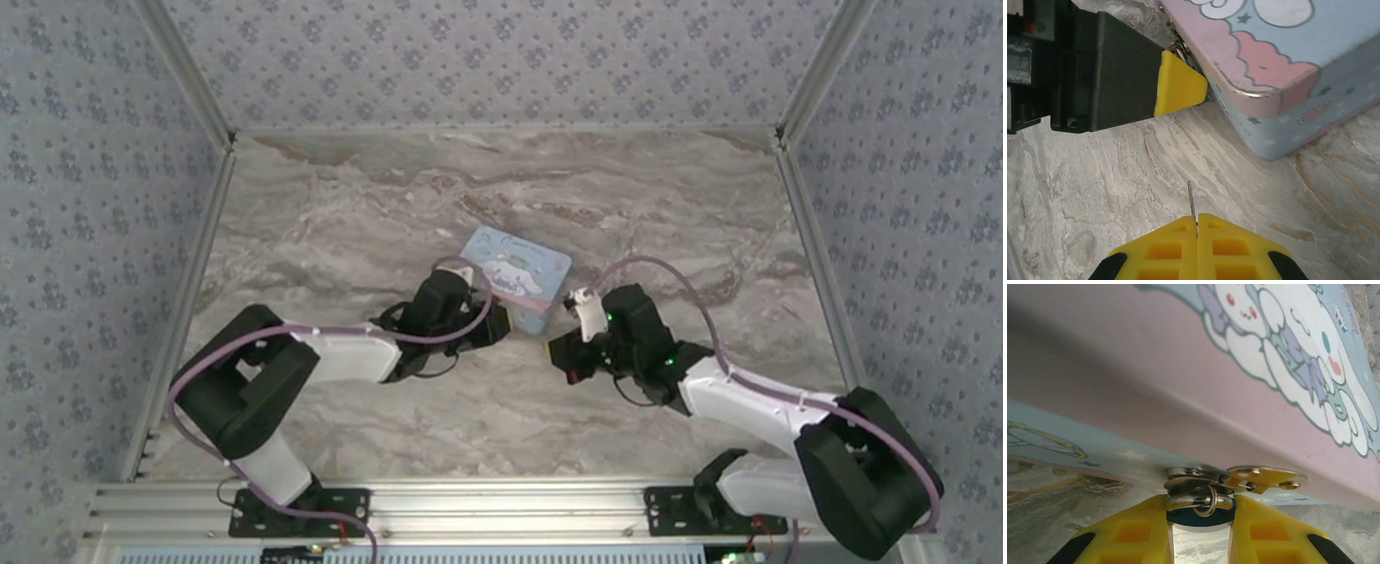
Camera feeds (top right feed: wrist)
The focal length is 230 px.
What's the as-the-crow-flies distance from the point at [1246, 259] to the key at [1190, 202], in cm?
11.4 cm
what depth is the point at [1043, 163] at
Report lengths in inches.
11.2 in
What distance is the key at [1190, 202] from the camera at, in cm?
17.2 cm
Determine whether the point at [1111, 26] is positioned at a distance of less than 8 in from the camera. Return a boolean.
true
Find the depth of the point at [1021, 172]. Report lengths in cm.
29.9 cm
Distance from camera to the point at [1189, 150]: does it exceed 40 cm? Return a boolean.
false
